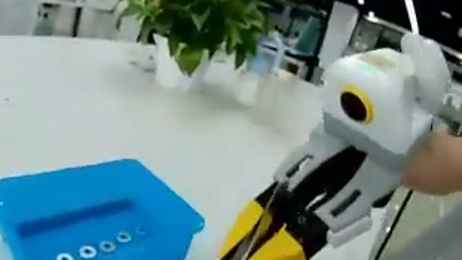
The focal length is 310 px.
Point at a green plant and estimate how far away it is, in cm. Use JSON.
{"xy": [205, 15], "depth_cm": 67.2}
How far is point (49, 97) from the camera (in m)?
0.533
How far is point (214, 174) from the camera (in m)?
0.475
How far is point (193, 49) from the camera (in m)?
0.728
